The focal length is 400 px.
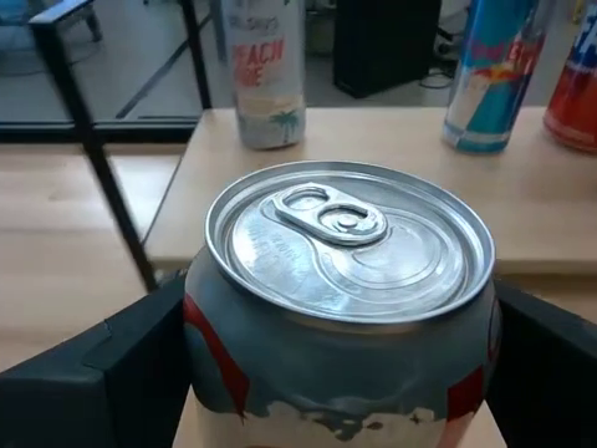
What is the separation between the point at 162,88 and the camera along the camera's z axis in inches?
101.78

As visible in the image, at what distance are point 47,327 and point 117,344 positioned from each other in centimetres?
24.8

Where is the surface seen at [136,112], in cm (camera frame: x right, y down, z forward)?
(-94.5, -64.9, 234.9)

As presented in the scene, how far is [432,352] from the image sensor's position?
63 mm

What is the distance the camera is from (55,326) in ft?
0.88

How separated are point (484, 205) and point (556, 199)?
0.05m

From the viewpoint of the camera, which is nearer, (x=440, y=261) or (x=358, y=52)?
(x=440, y=261)

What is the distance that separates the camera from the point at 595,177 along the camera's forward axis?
29.2cm

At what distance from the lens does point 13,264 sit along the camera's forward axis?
1.021 ft

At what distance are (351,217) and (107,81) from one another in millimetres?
3055

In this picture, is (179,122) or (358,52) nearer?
(179,122)

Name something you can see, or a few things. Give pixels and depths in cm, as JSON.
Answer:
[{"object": "silver-and-red can", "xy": [342, 299], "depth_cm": 6.4}]

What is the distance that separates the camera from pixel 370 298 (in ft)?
0.21

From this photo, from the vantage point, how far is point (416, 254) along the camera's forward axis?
0.07 meters

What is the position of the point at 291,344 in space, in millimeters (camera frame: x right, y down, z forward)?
(-1, 18, 62)

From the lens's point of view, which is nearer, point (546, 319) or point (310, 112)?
point (546, 319)

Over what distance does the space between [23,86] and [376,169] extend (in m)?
3.29

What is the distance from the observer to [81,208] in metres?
0.36
